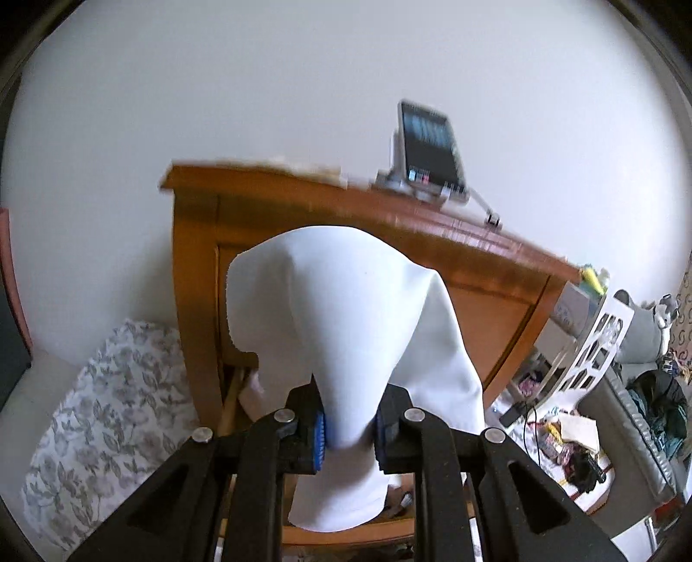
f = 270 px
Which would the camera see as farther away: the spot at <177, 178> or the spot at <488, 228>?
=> spot at <488, 228>
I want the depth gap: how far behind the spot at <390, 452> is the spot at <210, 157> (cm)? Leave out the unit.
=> 42.5
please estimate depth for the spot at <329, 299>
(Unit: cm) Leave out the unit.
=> 9.8
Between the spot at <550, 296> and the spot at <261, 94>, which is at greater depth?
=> spot at <261, 94>
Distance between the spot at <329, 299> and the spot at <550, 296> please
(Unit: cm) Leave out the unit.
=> 34.4
